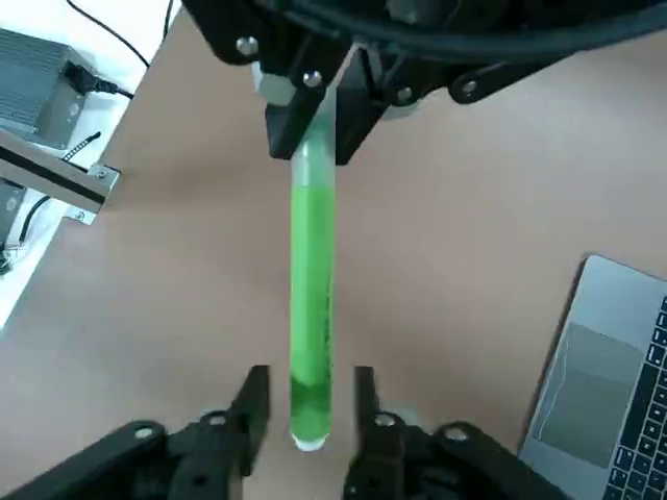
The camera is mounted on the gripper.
Input: The laptop at (596, 438) is on the left or the right of the end effector?
Output: right
Input: I'm teleoperating. How do I nudge the gripper in its own frame to get to the green pen at (314, 161)? Roughly is fine.
Output: right: 0 millimetres, up: 86 millimetres and forward: 9 millimetres
Input: Please estimate how far the laptop at (596, 438) lies ahead of the gripper tips along its pointing axis. Roughly is fine.
Output: around 264 millimetres
